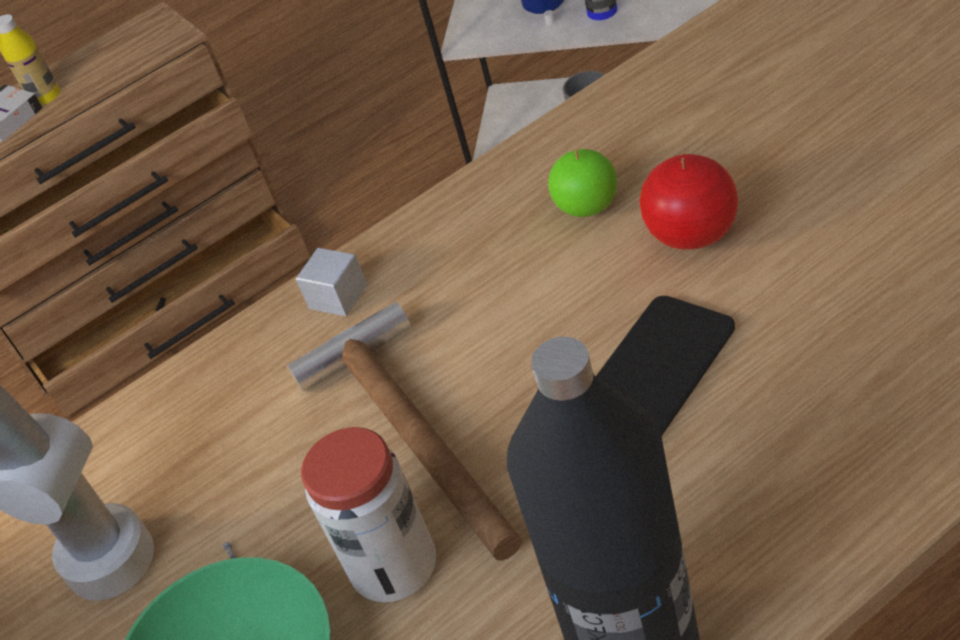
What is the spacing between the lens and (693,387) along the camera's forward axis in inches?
40.75

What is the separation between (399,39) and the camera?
276.5 cm

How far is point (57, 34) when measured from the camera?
309.5 centimetres

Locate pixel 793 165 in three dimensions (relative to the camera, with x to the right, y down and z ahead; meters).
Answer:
(0.286, -0.141, 1.192)

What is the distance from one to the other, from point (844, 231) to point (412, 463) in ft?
1.381

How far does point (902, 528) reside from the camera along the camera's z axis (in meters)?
0.915

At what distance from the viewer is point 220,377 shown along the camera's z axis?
116.5 cm

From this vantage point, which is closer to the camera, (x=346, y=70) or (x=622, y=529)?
(x=622, y=529)

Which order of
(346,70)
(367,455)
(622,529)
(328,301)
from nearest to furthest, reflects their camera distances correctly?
(622,529) < (367,455) < (328,301) < (346,70)

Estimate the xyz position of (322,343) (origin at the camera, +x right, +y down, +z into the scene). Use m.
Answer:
(-0.141, 0.021, 1.167)

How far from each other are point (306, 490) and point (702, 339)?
35.5 cm

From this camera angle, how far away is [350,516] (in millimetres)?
882

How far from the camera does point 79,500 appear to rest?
0.969 meters

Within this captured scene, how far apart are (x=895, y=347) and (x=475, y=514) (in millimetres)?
356

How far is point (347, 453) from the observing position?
896mm

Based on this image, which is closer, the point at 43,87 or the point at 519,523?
the point at 519,523

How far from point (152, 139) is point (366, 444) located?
1.460m

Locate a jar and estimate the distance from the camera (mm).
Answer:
[368, 514], 883 mm

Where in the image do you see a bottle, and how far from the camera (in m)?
(599, 505), 0.696 m
